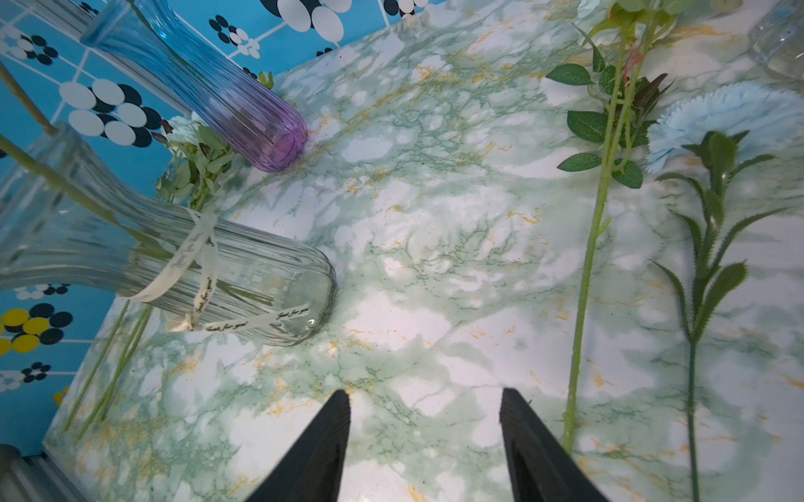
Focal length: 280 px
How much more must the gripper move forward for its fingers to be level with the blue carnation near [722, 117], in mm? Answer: Roughly 121 mm ahead of the tips.
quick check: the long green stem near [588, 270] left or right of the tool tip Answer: Should be right.
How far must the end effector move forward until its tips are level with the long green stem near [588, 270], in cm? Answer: About 11.8 cm.
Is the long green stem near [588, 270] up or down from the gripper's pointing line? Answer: Move the gripper down.
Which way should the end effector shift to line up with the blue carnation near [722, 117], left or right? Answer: Pretty sure it's right.
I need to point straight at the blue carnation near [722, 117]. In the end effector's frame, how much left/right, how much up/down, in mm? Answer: Move 181 mm right and 77 mm up.
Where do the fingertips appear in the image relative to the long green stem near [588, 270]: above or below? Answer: In the image, the fingertips are below the long green stem near [588, 270].
